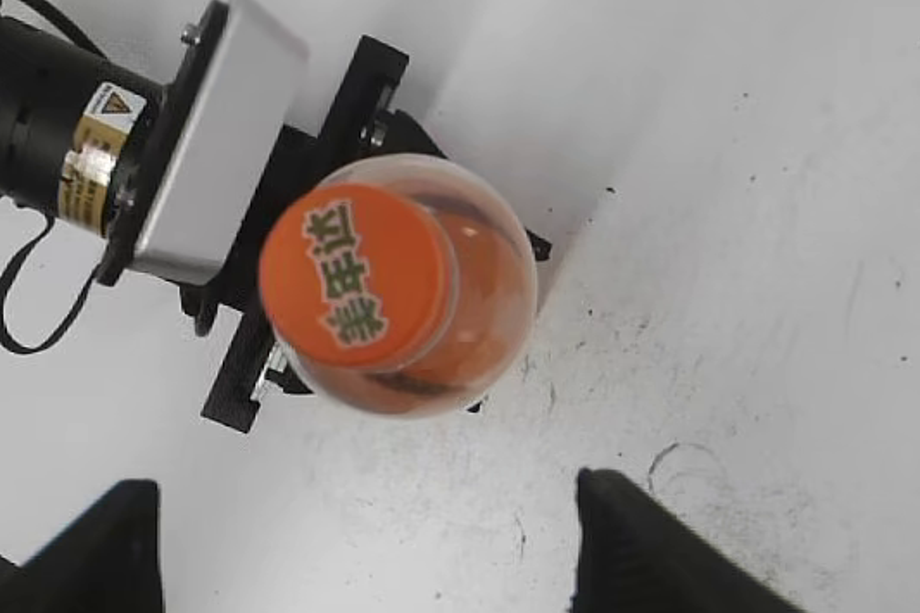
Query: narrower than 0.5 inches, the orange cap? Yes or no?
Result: No
